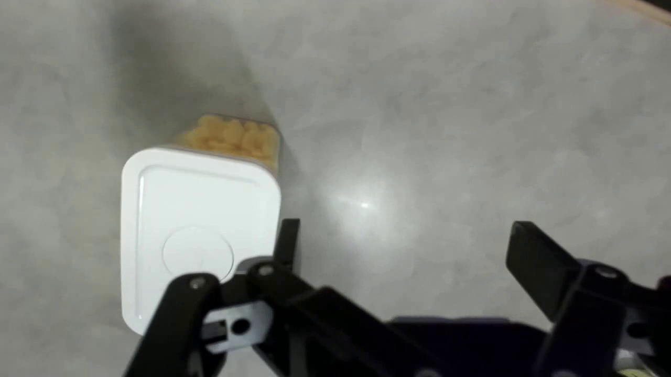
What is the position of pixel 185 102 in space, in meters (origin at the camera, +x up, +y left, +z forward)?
(0.088, 0.154, 0.389)

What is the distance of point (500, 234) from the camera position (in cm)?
47.8

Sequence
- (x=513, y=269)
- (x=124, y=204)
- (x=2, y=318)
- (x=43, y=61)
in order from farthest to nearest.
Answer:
1. (x=2, y=318)
2. (x=43, y=61)
3. (x=124, y=204)
4. (x=513, y=269)

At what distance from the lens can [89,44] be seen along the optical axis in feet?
1.186

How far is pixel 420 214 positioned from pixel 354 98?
0.161 metres

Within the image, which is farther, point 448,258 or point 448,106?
point 448,258

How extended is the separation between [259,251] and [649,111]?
17.75 inches

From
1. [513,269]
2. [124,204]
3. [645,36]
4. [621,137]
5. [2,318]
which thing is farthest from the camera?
[2,318]

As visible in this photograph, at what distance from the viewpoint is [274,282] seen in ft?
0.358

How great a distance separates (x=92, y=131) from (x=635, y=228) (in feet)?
2.119

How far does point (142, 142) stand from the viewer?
402 millimetres

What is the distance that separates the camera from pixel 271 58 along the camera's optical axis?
37.8 cm

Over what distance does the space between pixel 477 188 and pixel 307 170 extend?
0.199 m

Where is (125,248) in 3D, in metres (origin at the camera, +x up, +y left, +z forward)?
(-0.041, 0.147, 0.266)

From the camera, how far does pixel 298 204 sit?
44.3cm

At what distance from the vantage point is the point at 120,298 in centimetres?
48.1

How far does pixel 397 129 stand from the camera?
1.361 ft

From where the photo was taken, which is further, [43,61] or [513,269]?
[43,61]

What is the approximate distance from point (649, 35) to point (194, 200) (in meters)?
0.468

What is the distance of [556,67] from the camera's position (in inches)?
15.83

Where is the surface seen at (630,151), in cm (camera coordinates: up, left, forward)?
(4.5, -33.9, 44.6)

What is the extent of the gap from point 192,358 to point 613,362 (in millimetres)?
85
